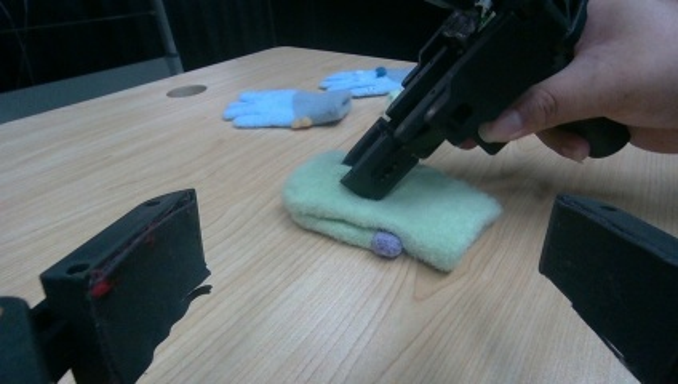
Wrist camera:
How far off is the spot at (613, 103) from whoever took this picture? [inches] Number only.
5.9
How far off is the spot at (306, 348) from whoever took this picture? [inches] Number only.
5.5
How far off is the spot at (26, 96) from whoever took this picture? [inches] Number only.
50.5
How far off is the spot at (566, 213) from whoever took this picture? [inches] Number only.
3.2
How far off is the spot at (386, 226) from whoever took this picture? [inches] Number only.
6.9
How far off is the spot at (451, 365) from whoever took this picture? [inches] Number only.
5.2
